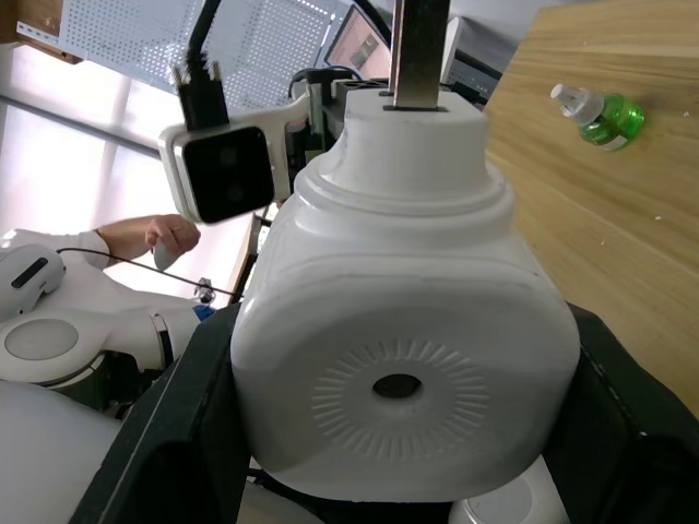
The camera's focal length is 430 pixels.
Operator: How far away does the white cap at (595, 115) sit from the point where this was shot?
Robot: 37.4 cm
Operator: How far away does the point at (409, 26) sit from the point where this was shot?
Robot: 6.4 cm
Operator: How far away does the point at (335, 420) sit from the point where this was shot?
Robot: 7.4 cm
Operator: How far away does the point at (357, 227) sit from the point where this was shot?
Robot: 6.4 cm
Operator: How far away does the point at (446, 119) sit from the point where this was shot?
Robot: 6.2 cm
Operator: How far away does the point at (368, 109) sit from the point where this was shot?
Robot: 6.6 cm
